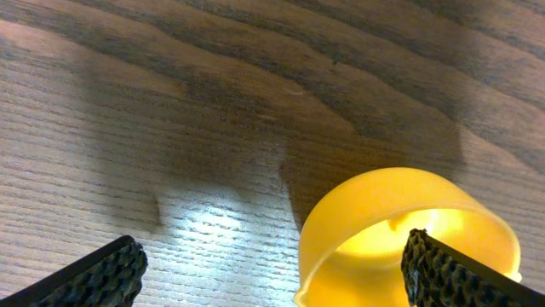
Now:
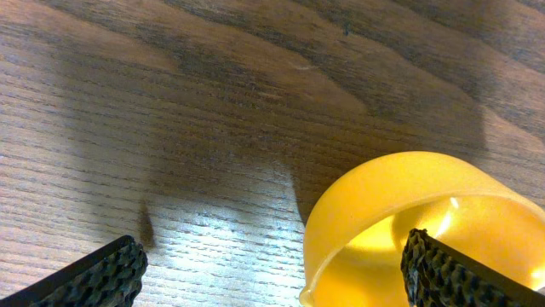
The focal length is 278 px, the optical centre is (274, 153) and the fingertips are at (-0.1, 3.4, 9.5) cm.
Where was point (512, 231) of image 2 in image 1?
[484, 242]
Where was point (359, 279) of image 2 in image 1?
[349, 283]
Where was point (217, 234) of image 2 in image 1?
[220, 241]
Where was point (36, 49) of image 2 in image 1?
[61, 78]
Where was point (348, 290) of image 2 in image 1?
[339, 293]
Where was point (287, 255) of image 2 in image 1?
[284, 261]
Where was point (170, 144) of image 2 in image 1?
[178, 160]
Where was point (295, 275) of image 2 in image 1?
[291, 279]
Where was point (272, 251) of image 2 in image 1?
[270, 257]
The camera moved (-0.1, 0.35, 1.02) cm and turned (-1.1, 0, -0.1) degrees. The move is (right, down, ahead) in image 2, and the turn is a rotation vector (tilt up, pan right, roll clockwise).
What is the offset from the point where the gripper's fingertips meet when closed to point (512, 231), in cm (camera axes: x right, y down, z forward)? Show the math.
Same point in image 1: (484, 242)
Lens distortion: small
Corrected for the turn = (484, 242) rotated by (1.1, 0, 0.1) degrees = (483, 237)
Shift in x = 483 - 512 = -29 px
Pixels from centre = 483 - 274 = 209 px
Depth = (focal length * move right - pixels from centre * move ahead) / shift = (278 * (-0.1) - 209 * 1.02) / (-29) = (-27.8 - 213.18) / (-29) = -240.98 / (-29) = 8.3 cm
Right of the camera = (x - centre x) * depth / focal length = (512 - 274) * 8.3 / 278 = 7.1 cm
Down from the camera = (y - centre y) * depth / focal length = (231 - 153) * 8.3 / 278 = 2.3 cm
From the fingertips = (right, down, depth) - fingertips = (7.1, 2.3, 8.3) - (-0.1, 3.4, 9.5) = (7.2, -1.1, -1.2) cm
Is that point where the fingertips would close? no
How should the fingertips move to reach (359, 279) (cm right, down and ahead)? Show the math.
Same point in image 1: (349, 283)
Lens distortion: small
Corrected for the turn = (349, 283) rotated by (1.1, 0, 0.1) degrees = (348, 277)
Shift in x = 348 - 359 = -11 px
Pixels from centre = 348 - 274 = 74 px
Depth = (focal length * move right - pixels from centre * move ahead) / shift = (278 * (-0.1) - 74 * 1.02) / (-11) = (-27.8 - 75.48) / (-11) = -103.28 / (-11) = 9.4 cm
Right of the camera = (x - centre x) * depth / focal length = (359 - 274) * 9.4 / 278 = 2.9 cm
Down from the camera = (y - centre y) * depth / focal length = (279 - 153) * 9.4 / 278 = 4.3 cm
From the fingertips = (right, down, depth) - fingertips = (2.9, 4.3, 9.4) - (-0.1, 3.4, 9.5) = (3.0, 0.9, -0.1) cm
Is that point where the fingertips would close? maybe
